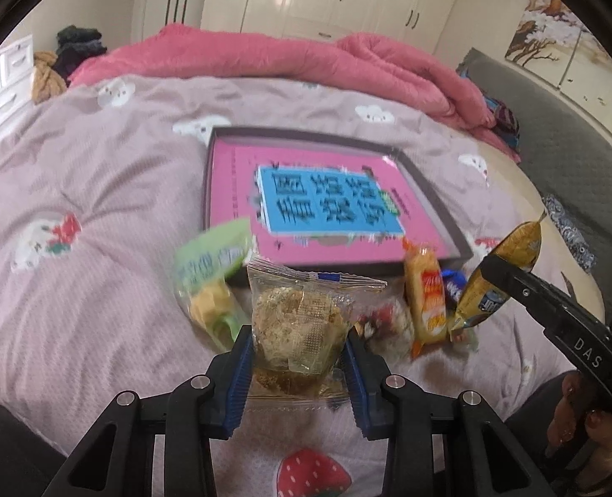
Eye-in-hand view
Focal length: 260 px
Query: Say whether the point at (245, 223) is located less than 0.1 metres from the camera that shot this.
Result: no
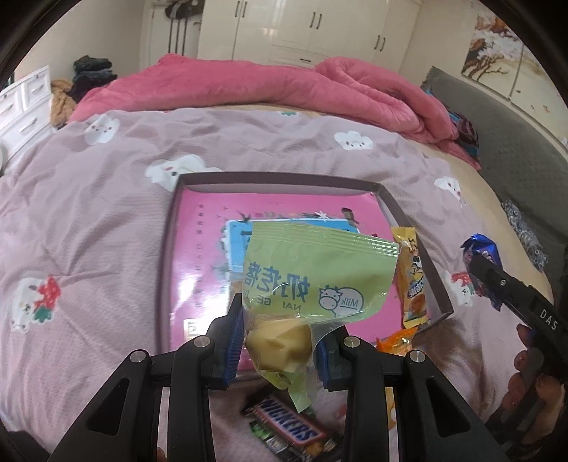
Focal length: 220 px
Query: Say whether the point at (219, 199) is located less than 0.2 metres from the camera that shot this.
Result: no
